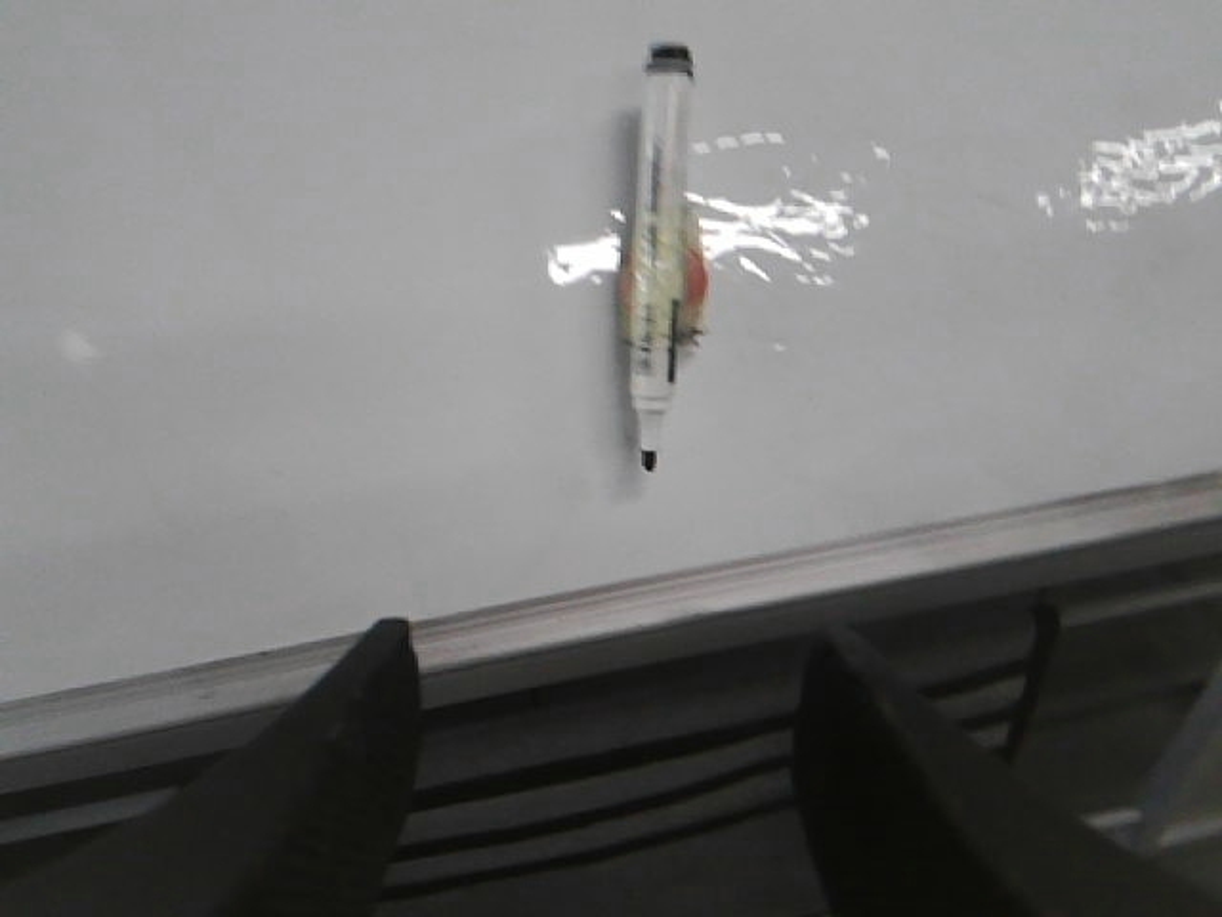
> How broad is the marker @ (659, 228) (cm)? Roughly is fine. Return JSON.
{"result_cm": 2}
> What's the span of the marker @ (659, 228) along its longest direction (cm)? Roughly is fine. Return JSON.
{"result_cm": 13}
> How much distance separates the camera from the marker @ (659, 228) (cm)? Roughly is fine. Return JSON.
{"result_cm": 30}
